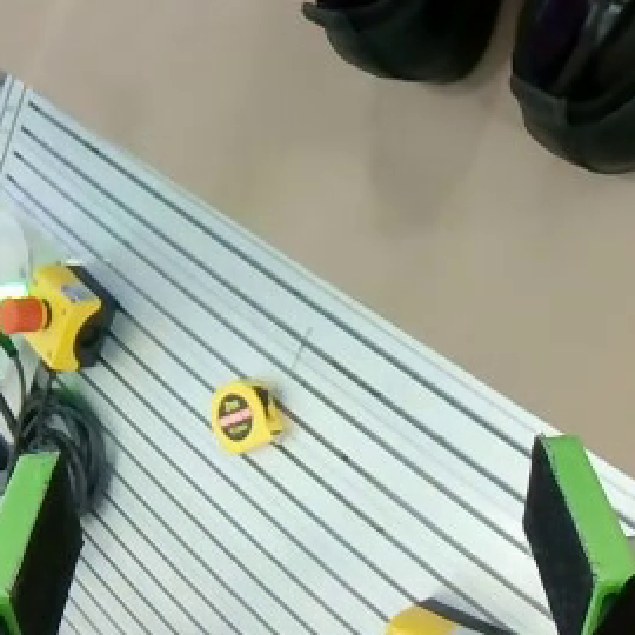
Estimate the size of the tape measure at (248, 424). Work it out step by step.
True size ≈ 5.8 cm
Edge pixels: (231, 382), (258, 447)
Size in the image = √((258 - 231)² + (447 - 382)²) = 70 px
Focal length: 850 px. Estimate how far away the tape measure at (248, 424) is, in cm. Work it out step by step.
Depth = focal length · true size / size in the image = 850 · 5.8 / 70 = 70.4 cm
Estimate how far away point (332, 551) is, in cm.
64.6
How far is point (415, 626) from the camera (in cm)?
54.2
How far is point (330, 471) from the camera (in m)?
0.65
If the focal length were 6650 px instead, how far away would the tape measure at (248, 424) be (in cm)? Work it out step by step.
Depth = focal length · true size / size in the image = 6650 · 5.8 / 70 = 551.0 cm
